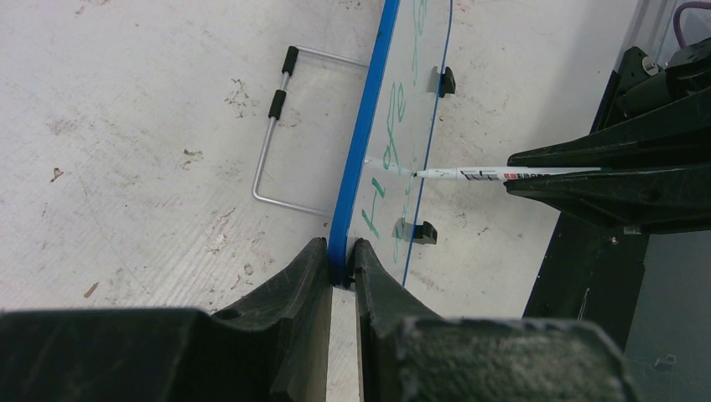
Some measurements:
I want to know how far the spot at pixel (x=622, y=94) is from the camera.
1) 100.2 cm
2) 46.2 cm
=> 2) 46.2 cm
What's the range from the camera to the spot at pixel (x=70, y=50)?
1) 19.3 cm
2) 29.1 cm
=> 2) 29.1 cm
How far away does the spot at pixel (x=293, y=234) sit from the point where this was shot?
1) 31.6 cm
2) 62.8 cm
=> 1) 31.6 cm
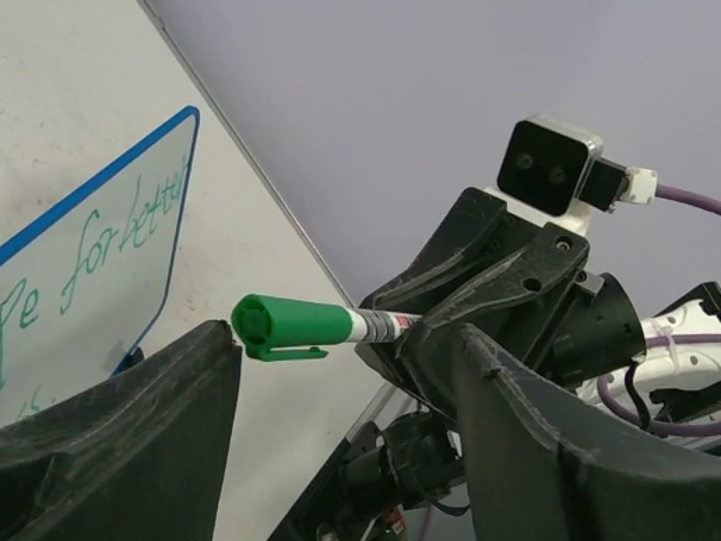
I want to know how far the spot at pixel (x=206, y=457) is from the camera.
1) 4.4 cm
2) 12.1 cm
3) 7.3 cm
4) 2.7 cm
=> 2) 12.1 cm
What's the range from the camera to the spot at pixel (x=584, y=81)?
1) 72.5 cm
2) 119.2 cm
=> 1) 72.5 cm
How far away does the spot at pixel (x=275, y=23) sit from the point where this was shot?
1) 177.3 cm
2) 84.7 cm
=> 2) 84.7 cm
